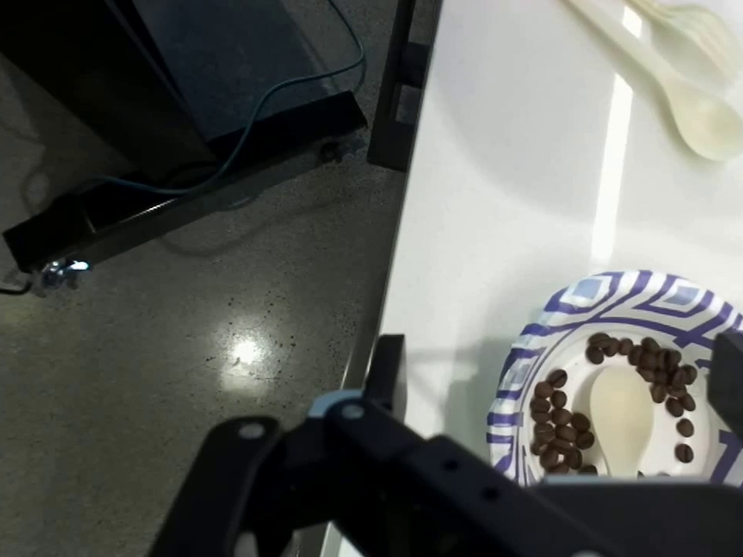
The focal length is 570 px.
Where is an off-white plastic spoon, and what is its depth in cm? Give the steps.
Position in the image: (621, 404)
Edge pixels: (592, 422), (652, 422)
Span in pixels = 652 - 592 = 60 px
True span ≈ 3.2 cm
Depth = focal length * true span / span in pixels = 570 * 3.2 / 60 = 30.4 cm
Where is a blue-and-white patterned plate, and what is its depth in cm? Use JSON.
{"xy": [635, 304], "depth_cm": 27.3}
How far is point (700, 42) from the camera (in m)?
0.321
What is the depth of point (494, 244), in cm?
29.5
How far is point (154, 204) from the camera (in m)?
0.956
